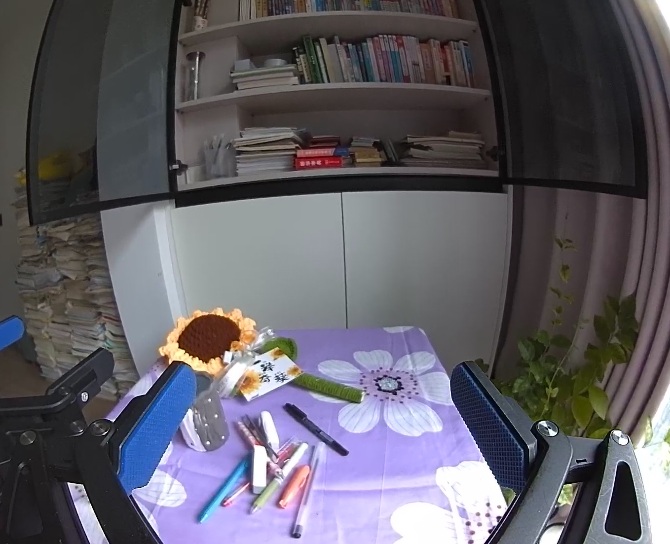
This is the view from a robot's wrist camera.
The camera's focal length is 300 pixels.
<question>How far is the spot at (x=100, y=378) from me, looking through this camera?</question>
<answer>0.118 m</answer>
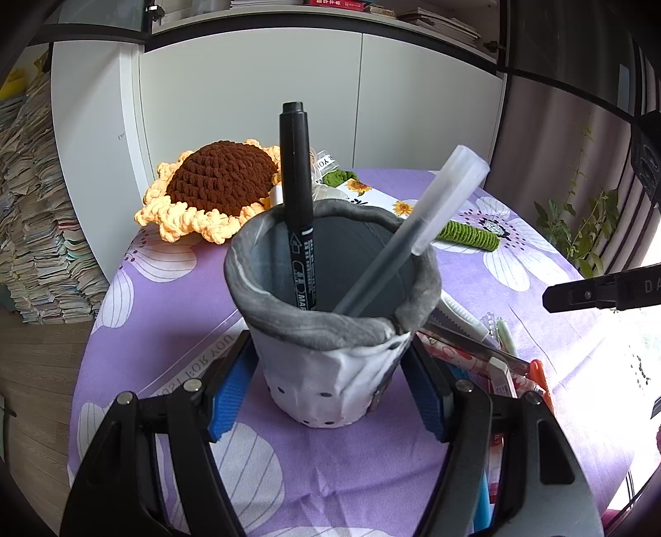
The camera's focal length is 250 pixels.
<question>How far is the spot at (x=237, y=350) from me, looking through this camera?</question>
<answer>0.097 m</answer>
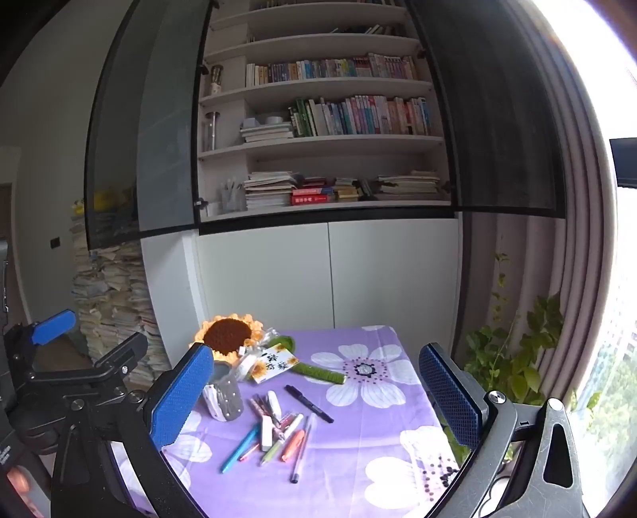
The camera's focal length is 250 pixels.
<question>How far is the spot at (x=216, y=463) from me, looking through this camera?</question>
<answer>0.276 m</answer>
